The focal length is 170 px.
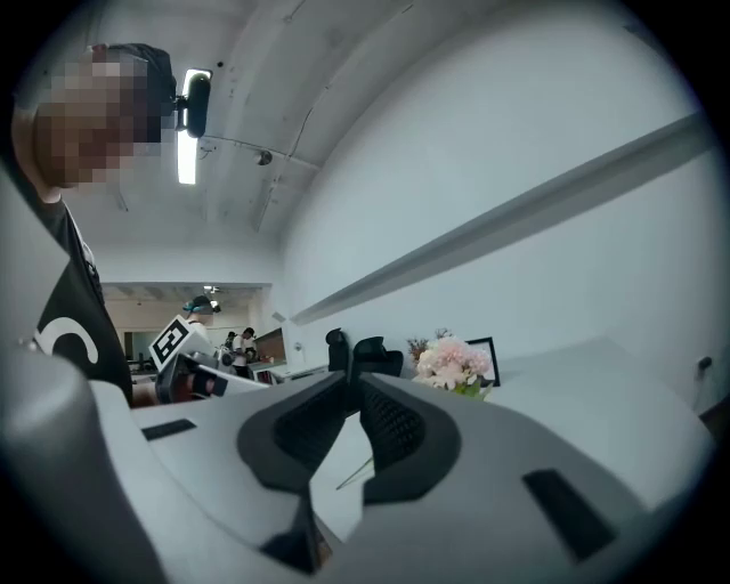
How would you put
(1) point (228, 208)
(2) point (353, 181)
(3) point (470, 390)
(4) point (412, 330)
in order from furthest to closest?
(1) point (228, 208)
(2) point (353, 181)
(4) point (412, 330)
(3) point (470, 390)

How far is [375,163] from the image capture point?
116.3 cm

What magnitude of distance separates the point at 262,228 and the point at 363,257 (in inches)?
92.50

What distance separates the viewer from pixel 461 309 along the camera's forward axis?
88.5 centimetres

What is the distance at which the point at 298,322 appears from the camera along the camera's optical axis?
2.61 metres

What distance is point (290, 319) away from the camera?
102.51 inches

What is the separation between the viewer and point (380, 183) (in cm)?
114.2

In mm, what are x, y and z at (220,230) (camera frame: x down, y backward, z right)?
(-971, -2292, -2222)

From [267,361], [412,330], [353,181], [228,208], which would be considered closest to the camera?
[412,330]

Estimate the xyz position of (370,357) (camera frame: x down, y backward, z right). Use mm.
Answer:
(487, -1200, 92)

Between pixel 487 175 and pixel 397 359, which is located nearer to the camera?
pixel 487 175

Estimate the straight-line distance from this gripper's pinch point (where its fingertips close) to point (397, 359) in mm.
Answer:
1020

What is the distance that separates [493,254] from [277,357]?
12.527ft

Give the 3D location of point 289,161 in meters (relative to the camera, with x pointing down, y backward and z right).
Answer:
(-1.466, -1.611, -0.772)

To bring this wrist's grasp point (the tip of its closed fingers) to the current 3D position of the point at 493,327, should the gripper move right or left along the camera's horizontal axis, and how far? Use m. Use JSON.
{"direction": "right", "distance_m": 0.711}

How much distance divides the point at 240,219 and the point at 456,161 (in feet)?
10.21

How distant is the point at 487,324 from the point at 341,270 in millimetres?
1164

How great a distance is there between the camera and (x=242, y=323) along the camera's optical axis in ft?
14.70

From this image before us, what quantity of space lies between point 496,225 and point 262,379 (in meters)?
3.27

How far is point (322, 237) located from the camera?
1.78 metres

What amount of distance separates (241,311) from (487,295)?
5.62m

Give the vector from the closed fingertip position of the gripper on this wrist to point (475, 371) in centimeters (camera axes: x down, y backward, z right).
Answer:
(7.7, -12.4, 19.6)

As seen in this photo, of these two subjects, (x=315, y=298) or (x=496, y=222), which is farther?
(x=315, y=298)

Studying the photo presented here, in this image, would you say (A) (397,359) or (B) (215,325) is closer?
(A) (397,359)

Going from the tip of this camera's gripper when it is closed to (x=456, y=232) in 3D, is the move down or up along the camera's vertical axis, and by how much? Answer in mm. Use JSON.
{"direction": "up", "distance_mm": 363}

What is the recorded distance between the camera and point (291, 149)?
145.8 cm

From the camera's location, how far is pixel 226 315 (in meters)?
4.24
